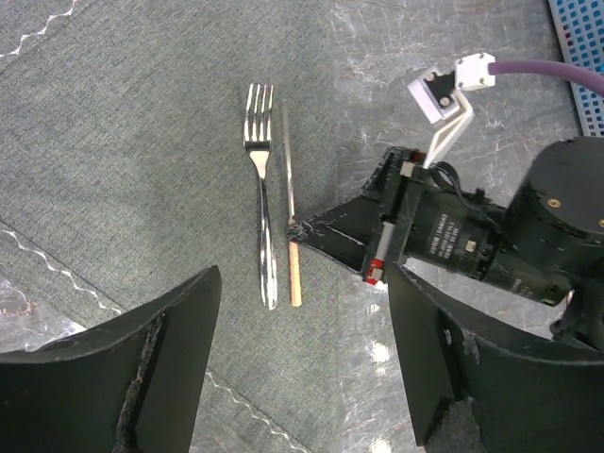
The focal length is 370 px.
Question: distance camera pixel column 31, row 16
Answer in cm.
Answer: It's 25.8 cm away.

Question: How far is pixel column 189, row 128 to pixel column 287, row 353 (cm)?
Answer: Looks like 21.7 cm.

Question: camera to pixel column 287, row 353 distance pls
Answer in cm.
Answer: Roughly 34.4 cm from the viewpoint.

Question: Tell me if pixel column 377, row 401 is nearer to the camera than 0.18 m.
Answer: nope

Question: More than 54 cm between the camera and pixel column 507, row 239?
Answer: nope

